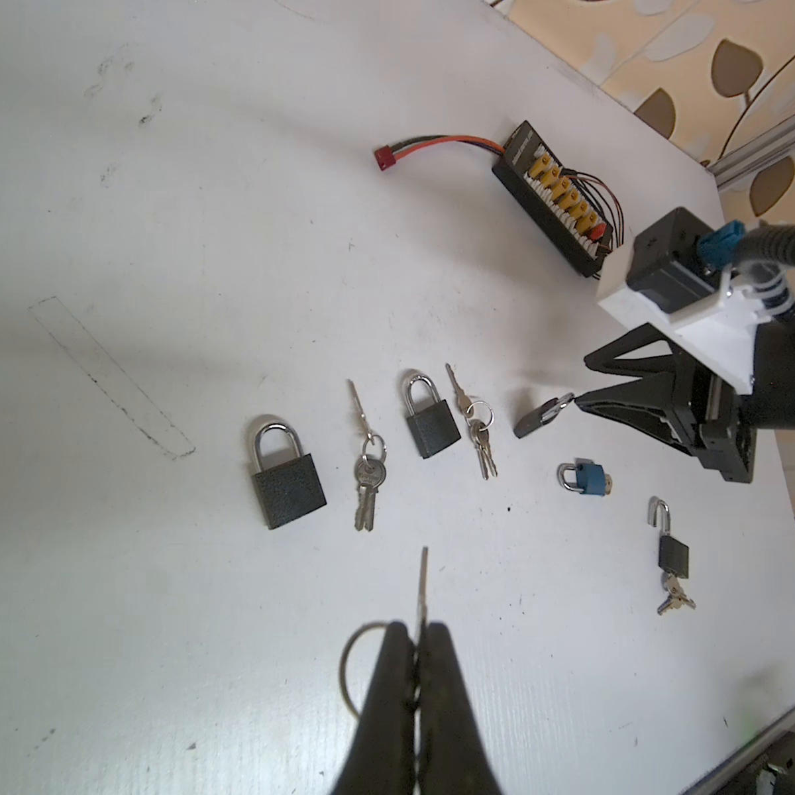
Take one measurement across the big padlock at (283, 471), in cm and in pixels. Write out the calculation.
Physical span ~ 3.1 cm
Opposite edges: (254, 481), (312, 462)
Span in pixels = sqrt((312 - 254)**2 + (481 - 462)**2) = 61 px
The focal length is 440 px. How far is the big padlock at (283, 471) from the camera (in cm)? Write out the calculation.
Depth = focal length * physical span / span in pixels = 440 * 3.1 / 61 = 22.4 cm
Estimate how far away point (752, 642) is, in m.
0.477
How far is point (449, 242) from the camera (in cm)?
35.4
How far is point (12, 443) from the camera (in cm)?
18.5
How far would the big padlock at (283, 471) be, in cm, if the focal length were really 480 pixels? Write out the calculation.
Depth = focal length * physical span / span in pixels = 480 * 3.1 / 61 = 24.4 cm
